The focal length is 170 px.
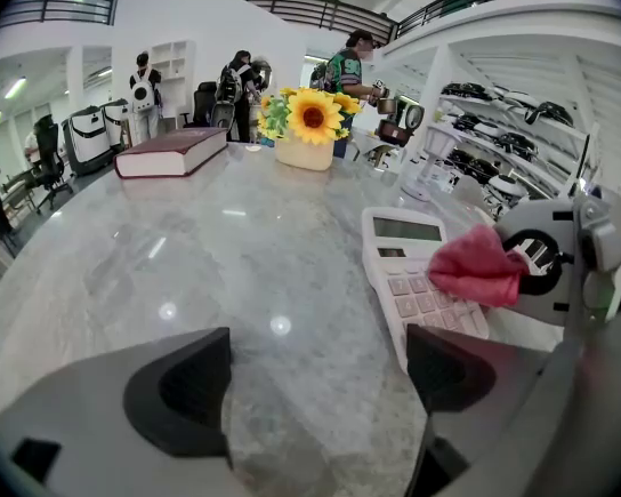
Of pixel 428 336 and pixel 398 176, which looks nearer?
pixel 428 336

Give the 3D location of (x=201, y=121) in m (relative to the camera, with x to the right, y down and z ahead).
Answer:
(-1.911, -2.167, 2.309)

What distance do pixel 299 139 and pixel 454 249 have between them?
0.31 m

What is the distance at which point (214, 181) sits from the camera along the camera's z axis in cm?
24.4

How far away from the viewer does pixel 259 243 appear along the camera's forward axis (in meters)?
0.17

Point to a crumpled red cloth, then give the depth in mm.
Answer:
(475,265), 105 mm

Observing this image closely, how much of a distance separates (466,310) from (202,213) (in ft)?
0.97

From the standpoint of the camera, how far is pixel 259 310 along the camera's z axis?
118 millimetres

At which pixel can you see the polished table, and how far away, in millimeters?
(235, 263), 143 millimeters

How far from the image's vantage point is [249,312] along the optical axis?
0.12 meters

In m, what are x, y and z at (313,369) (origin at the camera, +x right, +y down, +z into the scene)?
(0.001, 0.076, 0.095)

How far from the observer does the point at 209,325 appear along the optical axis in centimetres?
10.3

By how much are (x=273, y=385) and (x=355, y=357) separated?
2.20 inches

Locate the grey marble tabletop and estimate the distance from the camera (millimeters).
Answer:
(179, 263), 131 millimeters

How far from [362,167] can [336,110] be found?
22.8cm

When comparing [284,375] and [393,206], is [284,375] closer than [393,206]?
Yes

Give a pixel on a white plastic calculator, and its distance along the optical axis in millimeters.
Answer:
(406, 255), 150 millimeters

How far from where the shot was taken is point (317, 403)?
8.0 centimetres

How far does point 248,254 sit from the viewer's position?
153 millimetres

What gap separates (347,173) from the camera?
377 millimetres
